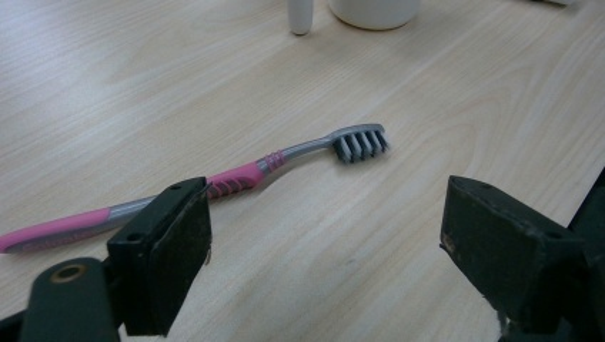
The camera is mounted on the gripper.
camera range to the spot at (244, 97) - 19.1 centimetres
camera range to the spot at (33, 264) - 13.2 centimetres
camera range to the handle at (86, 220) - 13.7 centimetres
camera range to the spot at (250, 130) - 17.7 centimetres
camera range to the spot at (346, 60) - 21.4 centimetres
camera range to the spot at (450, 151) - 17.0 centimetres
